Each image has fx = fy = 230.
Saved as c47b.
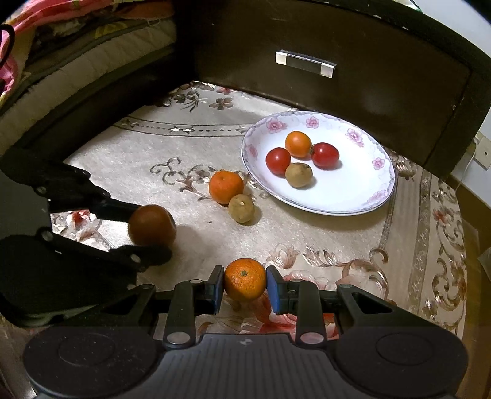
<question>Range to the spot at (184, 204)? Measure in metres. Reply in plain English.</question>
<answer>Its depth is about 0.235 m.</answer>
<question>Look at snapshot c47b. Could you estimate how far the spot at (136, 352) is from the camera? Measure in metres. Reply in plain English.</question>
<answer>Maybe 0.044 m.</answer>
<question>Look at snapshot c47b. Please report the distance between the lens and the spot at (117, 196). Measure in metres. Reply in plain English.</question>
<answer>It's roughly 0.237 m from the lens.</answer>
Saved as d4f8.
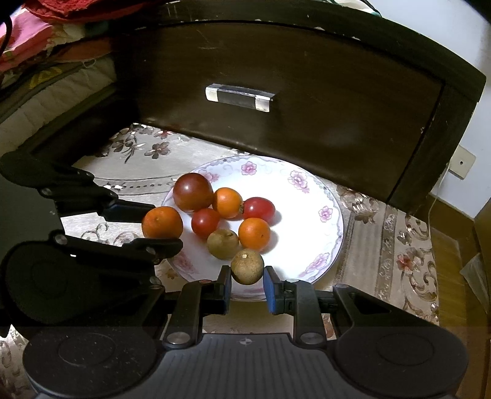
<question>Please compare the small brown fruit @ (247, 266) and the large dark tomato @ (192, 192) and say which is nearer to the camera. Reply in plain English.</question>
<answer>The closer one is the small brown fruit.</answer>
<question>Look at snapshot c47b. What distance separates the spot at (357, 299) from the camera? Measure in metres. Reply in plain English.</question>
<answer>0.076 m from the camera.</answer>
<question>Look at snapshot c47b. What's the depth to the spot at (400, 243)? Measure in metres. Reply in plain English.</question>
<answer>It's roughly 0.205 m from the lens.</answer>
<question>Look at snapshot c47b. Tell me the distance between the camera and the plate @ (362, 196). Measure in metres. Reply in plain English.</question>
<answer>0.226 m from the camera.</answer>
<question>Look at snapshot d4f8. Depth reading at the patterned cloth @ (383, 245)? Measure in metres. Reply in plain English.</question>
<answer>0.230 m, roughly.</answer>
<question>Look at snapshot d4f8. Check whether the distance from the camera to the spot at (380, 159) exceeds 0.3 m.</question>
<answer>Nope.</answer>
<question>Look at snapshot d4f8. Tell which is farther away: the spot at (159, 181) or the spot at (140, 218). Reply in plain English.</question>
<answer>I think the spot at (159, 181).</answer>
